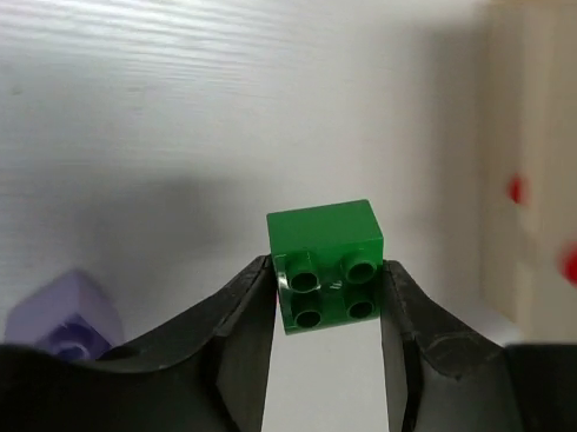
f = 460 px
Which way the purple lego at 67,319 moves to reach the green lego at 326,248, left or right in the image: right.
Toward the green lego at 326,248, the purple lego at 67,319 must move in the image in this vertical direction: up.
